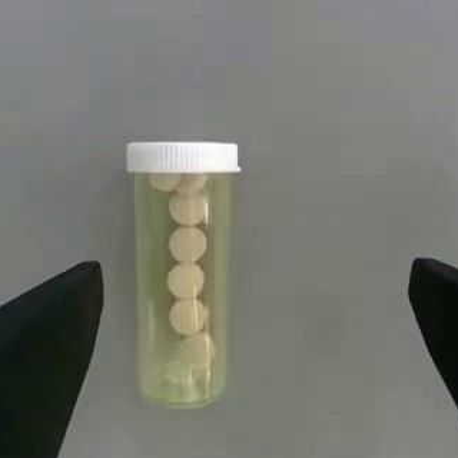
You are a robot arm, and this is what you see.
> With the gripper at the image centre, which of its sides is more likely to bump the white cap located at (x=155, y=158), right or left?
Left.
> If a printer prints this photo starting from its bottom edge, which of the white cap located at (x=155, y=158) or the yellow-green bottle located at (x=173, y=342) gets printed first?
The yellow-green bottle.
